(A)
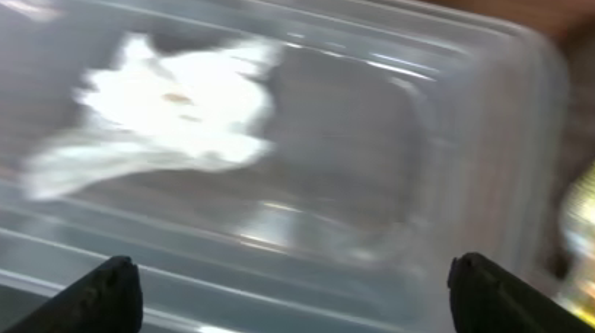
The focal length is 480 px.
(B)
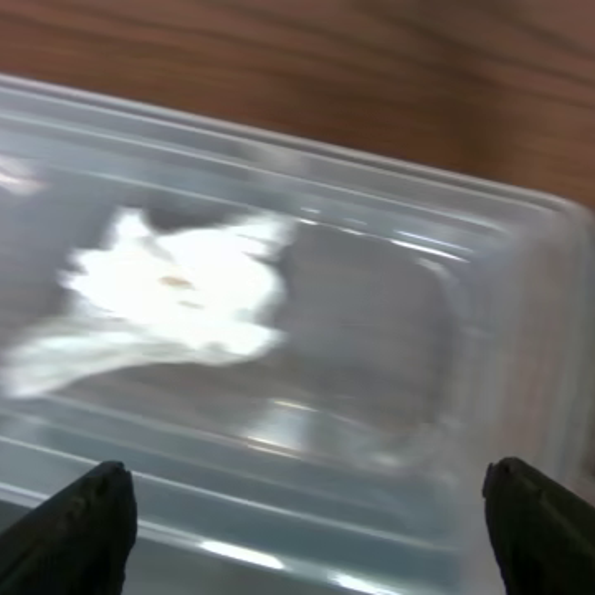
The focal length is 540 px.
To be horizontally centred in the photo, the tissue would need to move right.
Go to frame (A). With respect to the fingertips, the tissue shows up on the left side of the frame.
